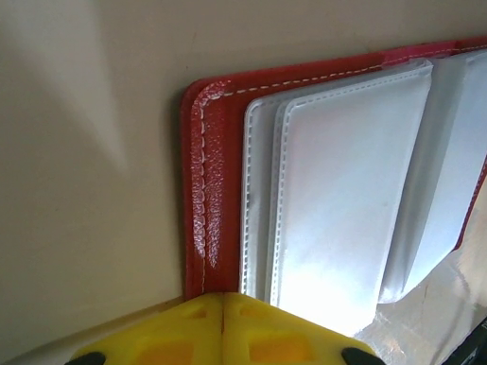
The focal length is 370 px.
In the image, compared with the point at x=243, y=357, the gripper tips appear higher.
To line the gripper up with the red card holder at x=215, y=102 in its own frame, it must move 5.4 centimetres up.
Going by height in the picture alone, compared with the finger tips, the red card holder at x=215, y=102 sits higher.
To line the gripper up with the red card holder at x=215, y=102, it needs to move 0.2 centimetres left.
